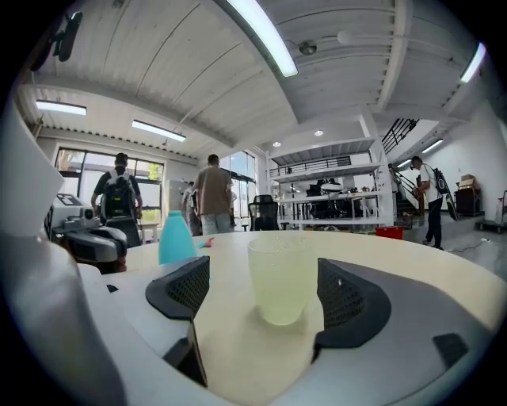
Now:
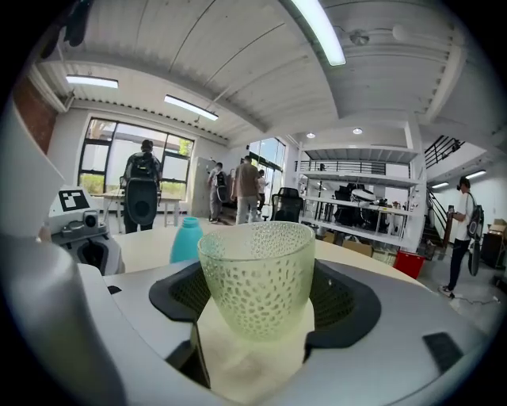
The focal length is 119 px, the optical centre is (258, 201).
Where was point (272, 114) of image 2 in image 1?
[237, 129]
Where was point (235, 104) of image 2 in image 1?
[201, 123]
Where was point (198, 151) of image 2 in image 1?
[169, 174]
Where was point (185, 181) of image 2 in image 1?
[159, 207]
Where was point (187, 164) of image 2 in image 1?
[159, 189]
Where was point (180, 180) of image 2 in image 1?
[154, 206]
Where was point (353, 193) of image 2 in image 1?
[322, 187]
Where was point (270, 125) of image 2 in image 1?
[236, 140]
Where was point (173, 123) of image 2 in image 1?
[141, 148]
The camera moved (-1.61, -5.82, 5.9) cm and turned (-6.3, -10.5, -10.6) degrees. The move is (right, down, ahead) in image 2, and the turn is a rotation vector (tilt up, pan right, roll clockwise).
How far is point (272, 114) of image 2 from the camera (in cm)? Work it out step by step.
In image 1: (237, 129)
Lens distortion: too large to triangulate
Depth by eye ~ 249.5 cm
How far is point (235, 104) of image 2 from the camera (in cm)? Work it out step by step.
In image 1: (201, 123)
Lens distortion: too large to triangulate
Depth by eye ~ 223.9 cm
